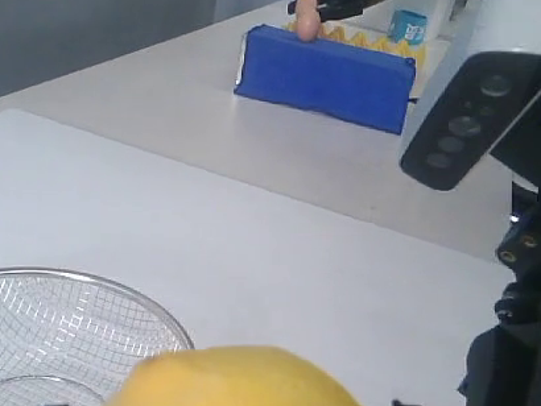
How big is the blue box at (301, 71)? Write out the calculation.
True size ≈ 26.7 cm
Opposite edges: (243, 57), (408, 97)
Apparent size = √((408 - 243)² + (97 - 57)²) = 170 px
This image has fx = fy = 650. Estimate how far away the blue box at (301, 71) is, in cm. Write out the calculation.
Distance = focal length · true size / apparent size = 650 · 26.7 / 170 = 102.1 cm
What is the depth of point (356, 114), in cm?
102.2
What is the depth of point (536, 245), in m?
0.223
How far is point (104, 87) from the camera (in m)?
0.990
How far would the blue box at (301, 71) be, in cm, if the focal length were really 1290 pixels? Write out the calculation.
Distance = focal length · true size / apparent size = 1290 · 26.7 / 170 = 202.6 cm
